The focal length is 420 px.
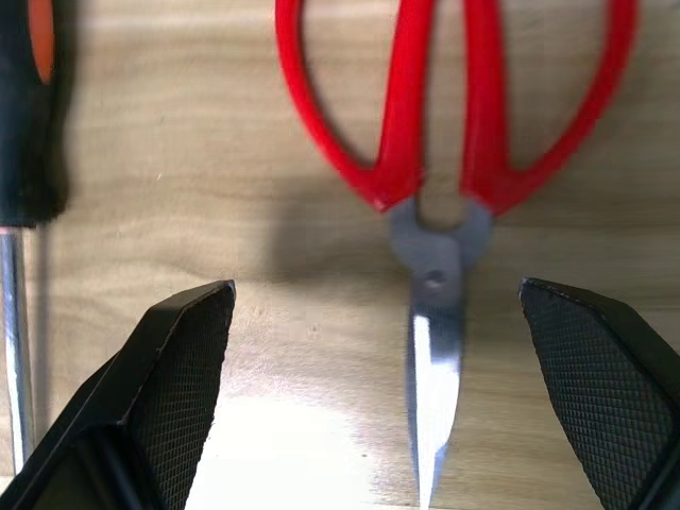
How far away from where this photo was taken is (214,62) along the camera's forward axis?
0.129 meters

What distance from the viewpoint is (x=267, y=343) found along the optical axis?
0.125 m

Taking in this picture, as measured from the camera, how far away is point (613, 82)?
10.6cm

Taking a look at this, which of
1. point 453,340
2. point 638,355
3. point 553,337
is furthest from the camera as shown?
point 453,340

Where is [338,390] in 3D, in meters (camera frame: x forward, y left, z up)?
(0.122, 0.001, -0.039)

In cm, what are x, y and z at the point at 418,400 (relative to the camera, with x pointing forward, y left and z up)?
(11.7, -2.2, -4.0)

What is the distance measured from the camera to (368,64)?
4.86 inches

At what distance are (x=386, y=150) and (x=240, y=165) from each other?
4.5 cm

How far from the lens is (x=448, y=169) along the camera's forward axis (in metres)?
0.118

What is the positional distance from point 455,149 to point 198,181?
0.255 ft

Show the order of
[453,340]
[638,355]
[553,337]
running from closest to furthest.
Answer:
[638,355] → [553,337] → [453,340]

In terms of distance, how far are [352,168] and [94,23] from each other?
9.7 cm

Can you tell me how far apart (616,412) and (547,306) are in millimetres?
26

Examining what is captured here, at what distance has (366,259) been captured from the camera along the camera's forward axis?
0.122 meters

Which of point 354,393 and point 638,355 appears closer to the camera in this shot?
point 638,355

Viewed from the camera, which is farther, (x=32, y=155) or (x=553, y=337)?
(x=32, y=155)

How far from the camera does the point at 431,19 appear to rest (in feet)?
0.387

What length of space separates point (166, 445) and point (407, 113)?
96 mm

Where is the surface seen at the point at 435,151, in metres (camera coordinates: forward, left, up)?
(0.120, -0.027, 0.030)

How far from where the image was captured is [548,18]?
0.115m

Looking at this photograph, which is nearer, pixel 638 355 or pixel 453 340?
pixel 638 355

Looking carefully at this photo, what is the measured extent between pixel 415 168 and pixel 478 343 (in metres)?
0.052

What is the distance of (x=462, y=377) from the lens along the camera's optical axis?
0.386ft
